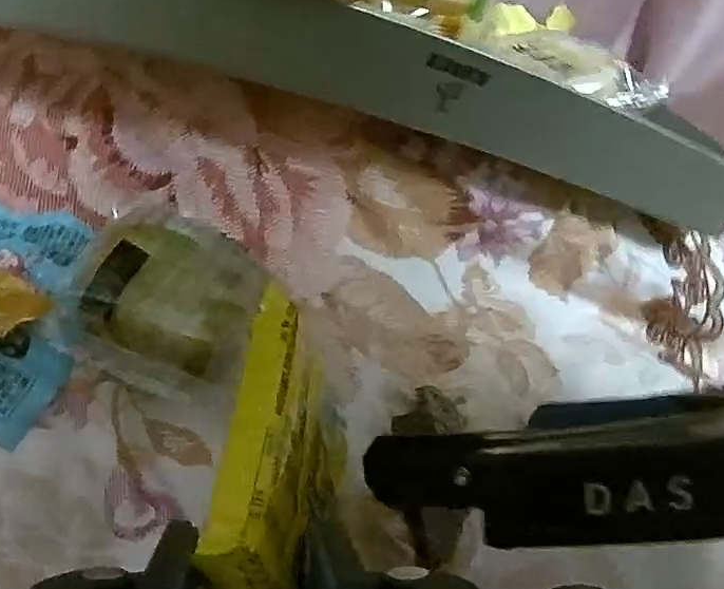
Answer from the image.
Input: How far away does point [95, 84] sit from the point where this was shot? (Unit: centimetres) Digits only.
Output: 26.9
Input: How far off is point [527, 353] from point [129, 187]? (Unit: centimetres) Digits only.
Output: 16.7
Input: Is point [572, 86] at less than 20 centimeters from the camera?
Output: no
